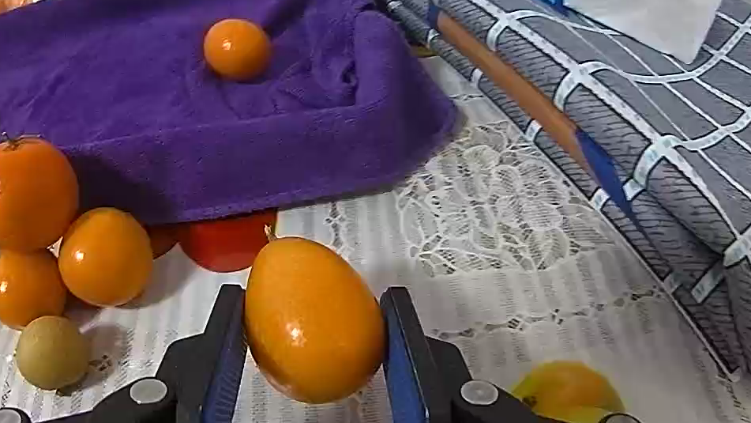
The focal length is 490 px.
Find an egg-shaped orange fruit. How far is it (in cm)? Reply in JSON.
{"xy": [313, 321], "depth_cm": 10.1}
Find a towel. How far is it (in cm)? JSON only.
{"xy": [163, 81], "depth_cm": 25.6}
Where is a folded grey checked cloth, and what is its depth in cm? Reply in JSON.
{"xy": [700, 114], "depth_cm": 16.6}
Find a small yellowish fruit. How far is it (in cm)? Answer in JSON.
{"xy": [52, 352], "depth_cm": 12.8}
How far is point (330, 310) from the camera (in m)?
0.10
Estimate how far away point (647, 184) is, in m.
0.13
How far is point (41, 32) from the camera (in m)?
0.32
